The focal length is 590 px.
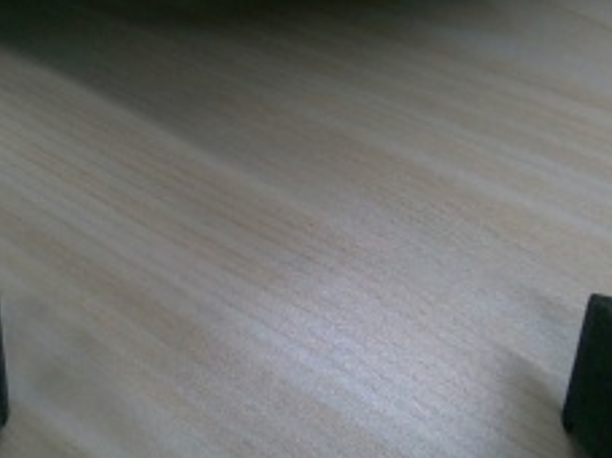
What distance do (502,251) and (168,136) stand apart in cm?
7.2

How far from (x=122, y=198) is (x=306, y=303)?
42 mm

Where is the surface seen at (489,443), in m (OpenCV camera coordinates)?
(0.030, 0.036, 0.101)

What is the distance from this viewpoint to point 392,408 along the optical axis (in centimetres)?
10.1

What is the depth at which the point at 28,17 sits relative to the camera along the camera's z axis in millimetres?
137

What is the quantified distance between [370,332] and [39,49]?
0.099 meters

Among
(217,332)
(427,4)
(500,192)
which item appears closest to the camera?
(217,332)

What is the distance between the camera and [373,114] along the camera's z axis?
0.437 ft

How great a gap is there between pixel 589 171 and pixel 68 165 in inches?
4.26

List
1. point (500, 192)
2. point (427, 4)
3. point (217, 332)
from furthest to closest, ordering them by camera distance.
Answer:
point (427, 4)
point (500, 192)
point (217, 332)

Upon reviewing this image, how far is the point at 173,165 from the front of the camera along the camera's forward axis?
0.395ft

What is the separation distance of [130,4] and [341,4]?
2.03 inches

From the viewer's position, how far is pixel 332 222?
11.8 centimetres

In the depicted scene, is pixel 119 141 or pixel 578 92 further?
pixel 578 92

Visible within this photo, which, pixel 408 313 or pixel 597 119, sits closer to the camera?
pixel 408 313

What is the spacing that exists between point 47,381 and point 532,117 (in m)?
0.114

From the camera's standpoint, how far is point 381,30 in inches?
5.76

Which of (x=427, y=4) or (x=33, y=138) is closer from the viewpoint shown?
(x=33, y=138)

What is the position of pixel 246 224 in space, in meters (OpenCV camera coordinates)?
(-0.012, -0.001, 0.116)

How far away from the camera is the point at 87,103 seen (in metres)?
0.126

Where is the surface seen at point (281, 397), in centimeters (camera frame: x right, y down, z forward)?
(-0.4, 2.9, 10.0)

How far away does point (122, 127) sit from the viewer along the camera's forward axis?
0.124 metres

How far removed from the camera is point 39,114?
12.3cm
